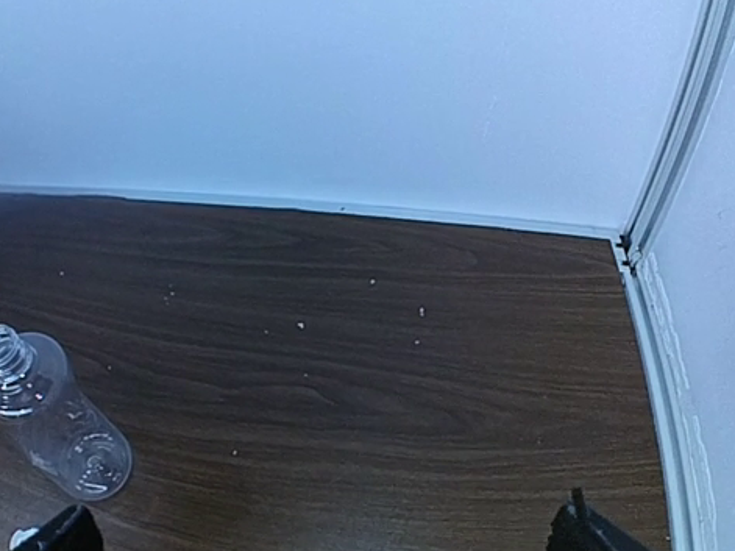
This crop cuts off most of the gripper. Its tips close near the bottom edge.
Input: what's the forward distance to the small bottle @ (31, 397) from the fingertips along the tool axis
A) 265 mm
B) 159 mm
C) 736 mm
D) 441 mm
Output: B) 159 mm
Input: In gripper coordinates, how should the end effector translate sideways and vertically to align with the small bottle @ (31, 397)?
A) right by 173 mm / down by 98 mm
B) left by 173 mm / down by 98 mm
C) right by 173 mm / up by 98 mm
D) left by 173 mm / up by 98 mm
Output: B) left by 173 mm / down by 98 mm
